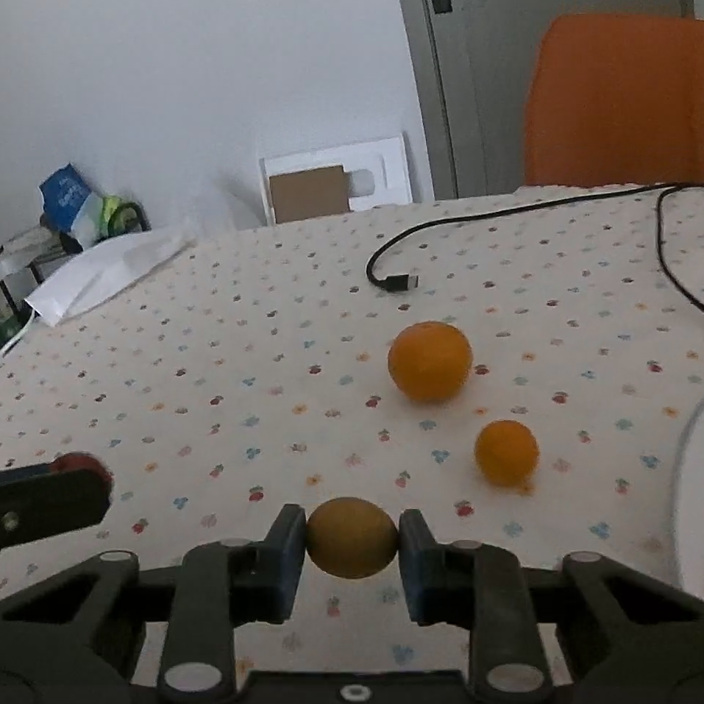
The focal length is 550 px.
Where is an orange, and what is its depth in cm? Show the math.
Position in the image: (432, 352)
Endpoints: (388, 361), (471, 361)
Apparent size = 471 - 388 = 83 px
Physical size ~ 3.8 cm
Depth = focal length * physical size / apparent size = 550 * 3.8 / 83 = 25.2 cm
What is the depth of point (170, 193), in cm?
172.7
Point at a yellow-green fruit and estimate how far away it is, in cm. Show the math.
Position in the image: (350, 532)
Endpoints: (352, 498), (352, 579)
Apparent size = 579 - 498 = 81 px
Physical size ~ 2.0 cm
Depth = focal length * physical size / apparent size = 550 * 2.0 / 81 = 13.6 cm
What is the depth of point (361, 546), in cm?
12.4
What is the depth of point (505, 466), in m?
0.201
